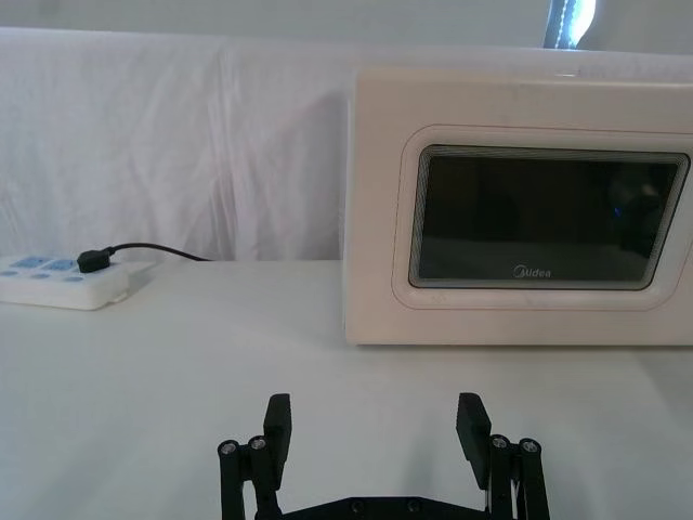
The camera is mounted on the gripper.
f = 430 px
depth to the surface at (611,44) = 847 millimeters.
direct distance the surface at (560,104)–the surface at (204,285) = 437 millimeters.
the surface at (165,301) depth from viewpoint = 502 millimeters.
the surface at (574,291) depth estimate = 391 millimeters.
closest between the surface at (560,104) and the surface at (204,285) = The surface at (560,104).
